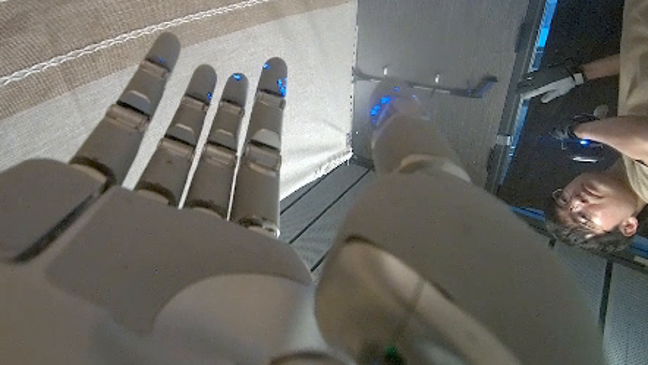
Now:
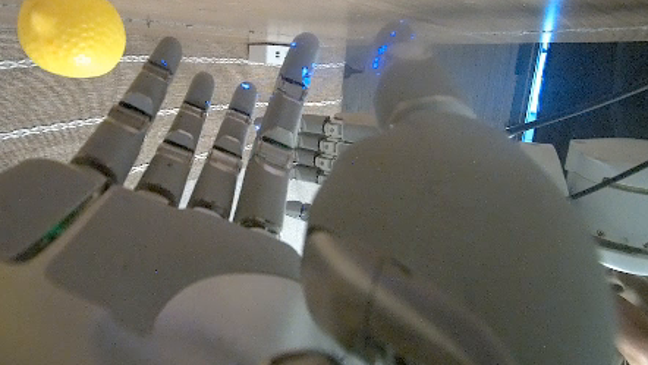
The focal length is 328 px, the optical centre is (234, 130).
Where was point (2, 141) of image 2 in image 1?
[10, 1]
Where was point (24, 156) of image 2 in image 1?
[37, 17]
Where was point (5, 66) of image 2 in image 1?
out of view
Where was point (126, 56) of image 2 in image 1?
out of view
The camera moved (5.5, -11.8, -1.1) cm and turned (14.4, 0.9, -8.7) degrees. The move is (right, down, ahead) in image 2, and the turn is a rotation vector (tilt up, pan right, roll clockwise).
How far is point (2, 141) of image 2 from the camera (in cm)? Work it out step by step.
Match in image 1: (10, 1)
Lens distortion: small, but non-square pixels can throw off triangulation
Depth by eye ≈ 53.4 cm
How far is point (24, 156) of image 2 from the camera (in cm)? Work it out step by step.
Match in image 1: (37, 17)
Lens distortion: small, but non-square pixels can throw off triangulation
Depth by eye ≈ 55.5 cm
